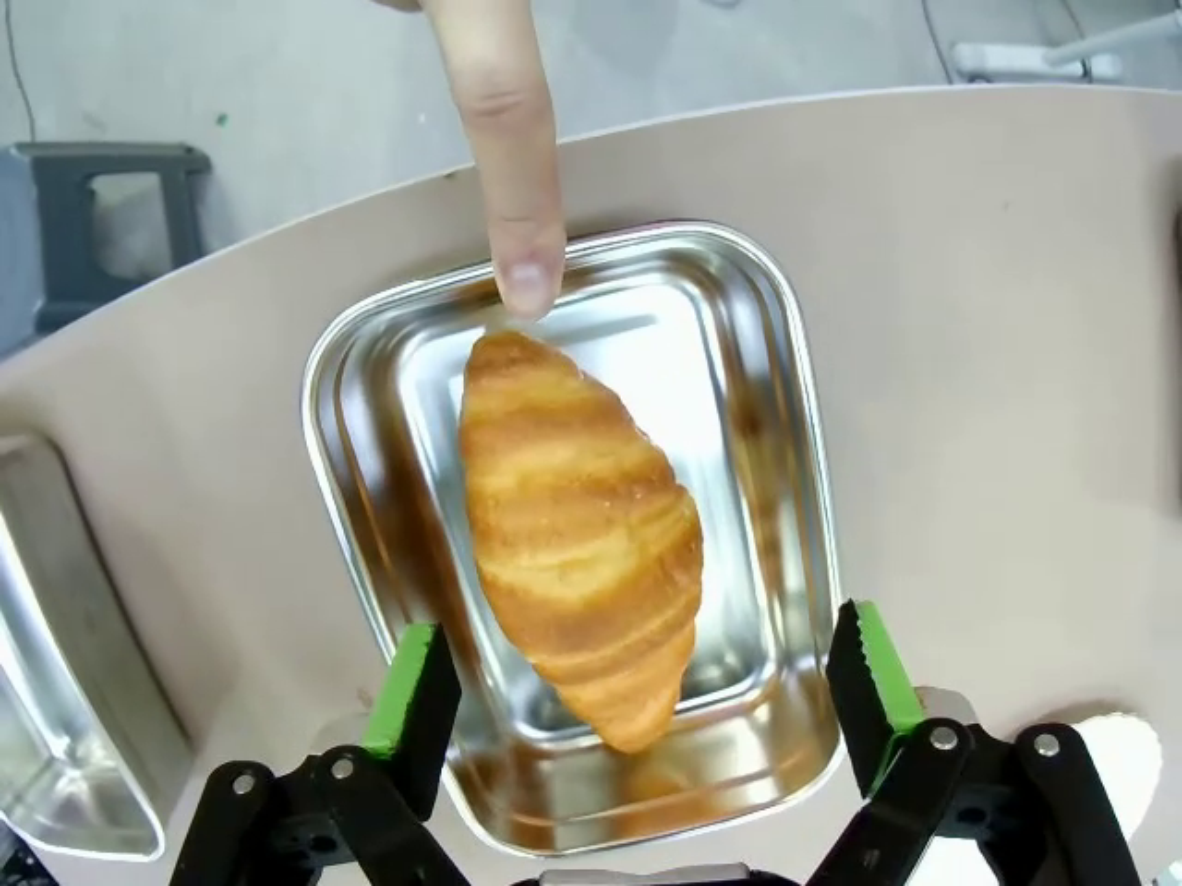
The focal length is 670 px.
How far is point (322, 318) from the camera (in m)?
0.206
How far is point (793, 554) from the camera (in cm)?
21.2
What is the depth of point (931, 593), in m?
0.242
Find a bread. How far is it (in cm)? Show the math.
Position in the image: (580, 515)
Edges: (475, 556), (699, 521)
Apparent span = sqrt((699 - 475)^2 + (556 - 521)^2) = 227 px
Physical span: about 6.2 cm
Distance from the camera = focal length * physical span / apparent span = 670 * 6.2 / 227 = 18.3 cm
